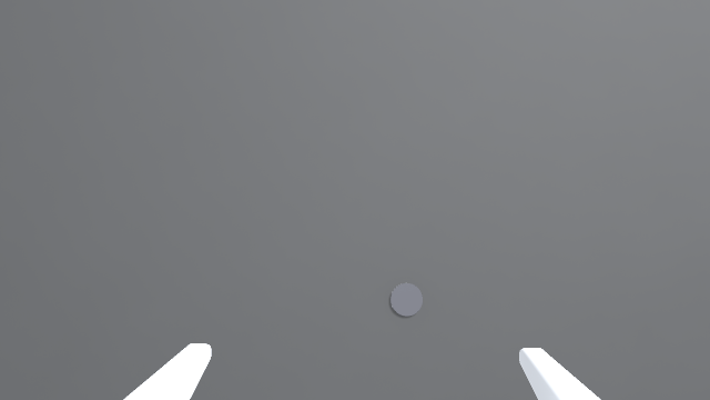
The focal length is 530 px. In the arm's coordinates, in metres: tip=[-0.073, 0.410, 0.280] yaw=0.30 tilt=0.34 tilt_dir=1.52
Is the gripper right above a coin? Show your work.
Coin: at (406, 299)
Spot straight below the gripper: (327, 301)
Offset right in the picture ≈ 0.051 m
Offset up in the picture ≈ 0.002 m
Picture right, in the arm's axes = (cos(yaw), sin(yaw)) = (cos(0.30), sin(0.30)) = (0.955, 0.296)
Picture up, in the arm's axes = (-sin(yaw), cos(yaw)) = (-0.296, 0.955)
Move = offset right × picture right + offset up × picture up = 0.051 × (0.955, 0.296) + 0.002 × (-0.296, 0.955) = (0.048, 0.017) m
New position = tip + move = (-0.073, 0.410) + (0.048, 0.017) = (-0.025, 0.427) m
Length of the move = √(0.048² + 0.017²) = 0.051 m
Lined up (within 0.02 m)? 0.051 ≥ 0.02, so no
